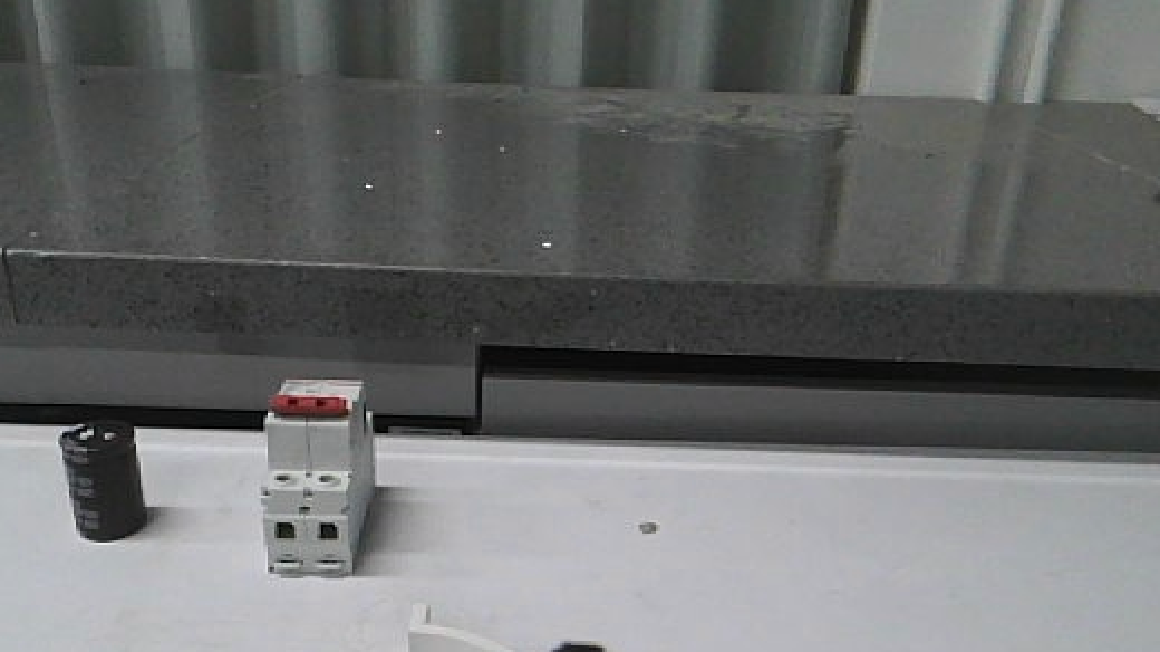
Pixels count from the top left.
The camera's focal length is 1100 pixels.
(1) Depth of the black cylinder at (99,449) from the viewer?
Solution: 18.5 in.
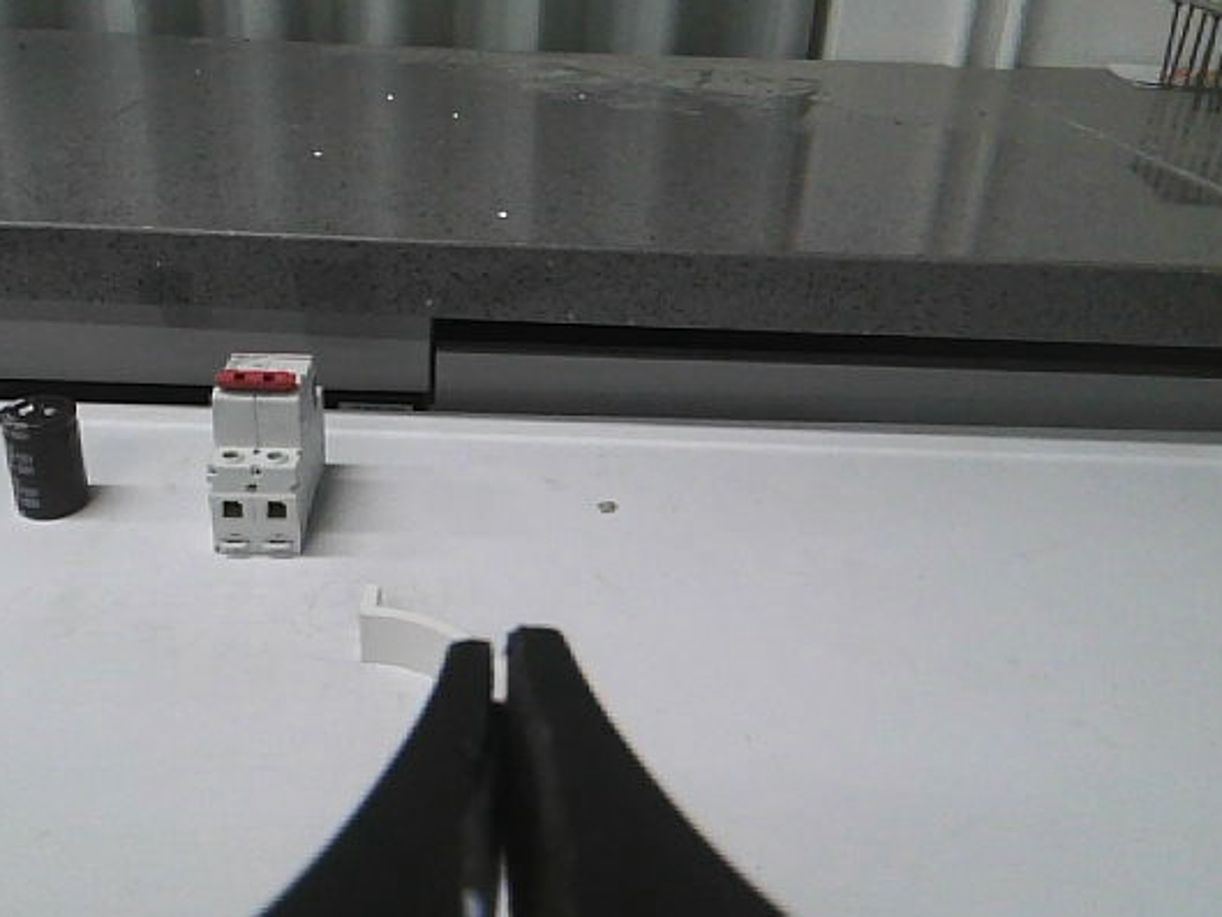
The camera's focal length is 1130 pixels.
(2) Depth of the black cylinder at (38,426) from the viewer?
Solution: 18.5 in.
